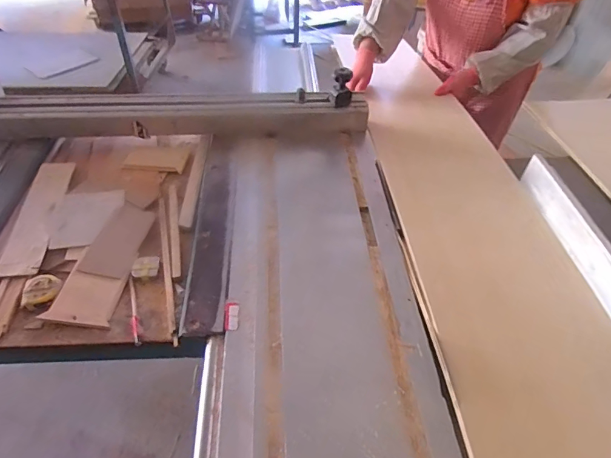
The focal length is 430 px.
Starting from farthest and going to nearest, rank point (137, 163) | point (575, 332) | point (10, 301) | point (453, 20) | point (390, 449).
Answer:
point (453, 20) > point (137, 163) > point (10, 301) > point (575, 332) > point (390, 449)

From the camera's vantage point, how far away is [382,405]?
1.798 feet

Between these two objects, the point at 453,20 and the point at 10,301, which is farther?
the point at 453,20

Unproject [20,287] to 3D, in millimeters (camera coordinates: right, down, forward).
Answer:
(-464, 95, 681)

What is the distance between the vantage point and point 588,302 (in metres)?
0.643

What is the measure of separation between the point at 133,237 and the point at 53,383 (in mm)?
904

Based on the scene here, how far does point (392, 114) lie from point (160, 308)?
0.717m

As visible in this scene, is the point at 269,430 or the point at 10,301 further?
the point at 10,301

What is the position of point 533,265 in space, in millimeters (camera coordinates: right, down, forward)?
(368, 58, 700)

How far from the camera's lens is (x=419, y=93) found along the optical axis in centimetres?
116.0

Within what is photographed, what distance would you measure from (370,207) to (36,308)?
0.587 meters

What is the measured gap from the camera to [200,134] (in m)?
0.976

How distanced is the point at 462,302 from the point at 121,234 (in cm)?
58.7

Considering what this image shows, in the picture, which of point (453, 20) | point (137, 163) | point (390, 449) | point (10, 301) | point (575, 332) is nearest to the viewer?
point (390, 449)

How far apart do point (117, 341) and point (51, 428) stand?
98.8 centimetres

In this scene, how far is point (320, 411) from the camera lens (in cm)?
54.0

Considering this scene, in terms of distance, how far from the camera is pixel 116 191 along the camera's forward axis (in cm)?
83.4

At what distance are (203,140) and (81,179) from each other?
0.271 metres

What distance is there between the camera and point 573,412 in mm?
538

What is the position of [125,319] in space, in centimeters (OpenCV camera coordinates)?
(-27.8, 14.0, 64.9)

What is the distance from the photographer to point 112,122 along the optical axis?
3.587 feet

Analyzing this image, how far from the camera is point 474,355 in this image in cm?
59.0
